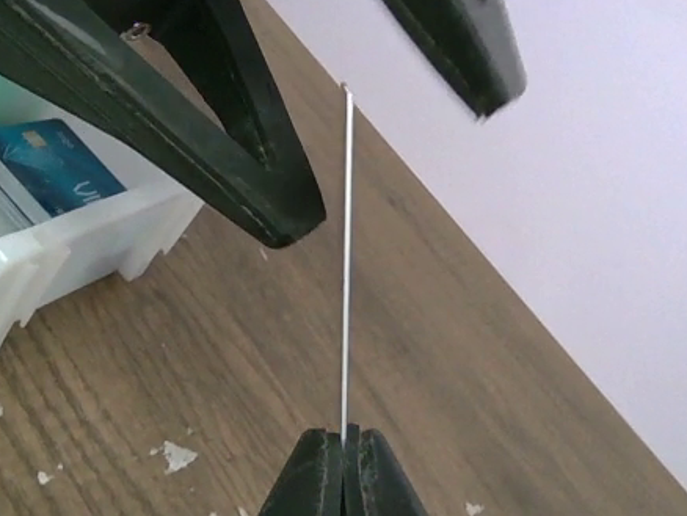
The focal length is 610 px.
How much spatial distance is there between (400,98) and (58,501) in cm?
55.2

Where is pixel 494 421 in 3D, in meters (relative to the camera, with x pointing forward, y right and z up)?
(0.457, 0.112, -0.121)

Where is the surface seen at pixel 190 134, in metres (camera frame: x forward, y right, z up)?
(0.106, -0.027, 0.022)

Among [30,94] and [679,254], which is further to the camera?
[679,254]

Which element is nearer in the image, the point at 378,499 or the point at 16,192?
the point at 378,499

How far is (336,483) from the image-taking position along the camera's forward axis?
0.077 m

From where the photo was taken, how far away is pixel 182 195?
0.277 meters

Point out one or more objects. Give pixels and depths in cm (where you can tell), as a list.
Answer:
- blue card [35,170]: 29.7 cm
- thin credit card [345,262]

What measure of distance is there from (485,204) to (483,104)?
57.5 centimetres

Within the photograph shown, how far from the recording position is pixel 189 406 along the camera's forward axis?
297 millimetres

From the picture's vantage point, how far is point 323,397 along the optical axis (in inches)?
14.19

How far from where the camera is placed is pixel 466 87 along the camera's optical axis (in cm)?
8.7

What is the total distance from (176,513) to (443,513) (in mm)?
168

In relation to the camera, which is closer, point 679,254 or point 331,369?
point 331,369

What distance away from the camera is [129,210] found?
245mm

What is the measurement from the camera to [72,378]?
0.882 feet

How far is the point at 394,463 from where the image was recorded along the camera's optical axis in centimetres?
8.0

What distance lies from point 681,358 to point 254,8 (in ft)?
1.931
